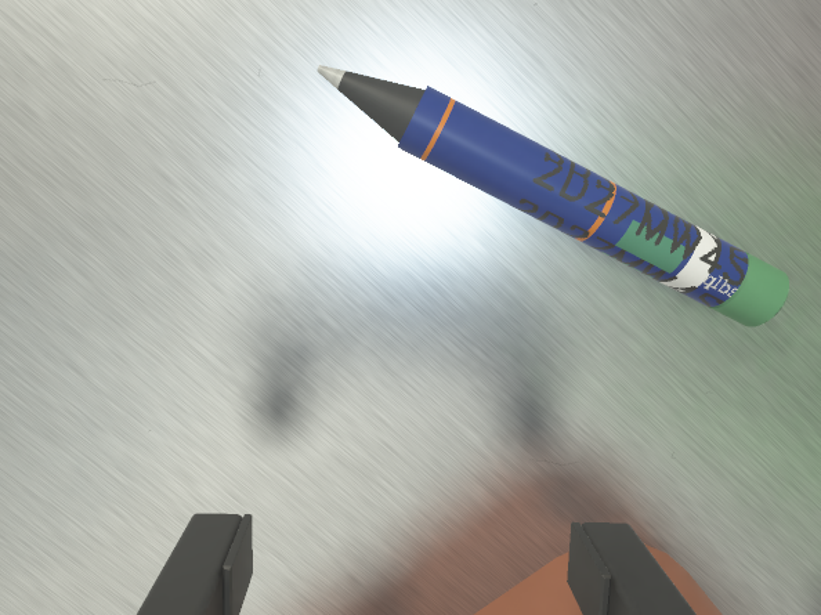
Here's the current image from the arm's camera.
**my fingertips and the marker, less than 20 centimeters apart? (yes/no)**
yes

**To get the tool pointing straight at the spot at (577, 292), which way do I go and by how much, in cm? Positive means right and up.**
(+4.8, +5.8)

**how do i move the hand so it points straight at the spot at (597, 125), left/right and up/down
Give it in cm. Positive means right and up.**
(+5.1, +10.4)

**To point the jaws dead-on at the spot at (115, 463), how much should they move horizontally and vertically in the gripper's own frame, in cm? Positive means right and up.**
(-8.8, +0.5)

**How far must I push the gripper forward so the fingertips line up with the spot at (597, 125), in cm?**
3.1

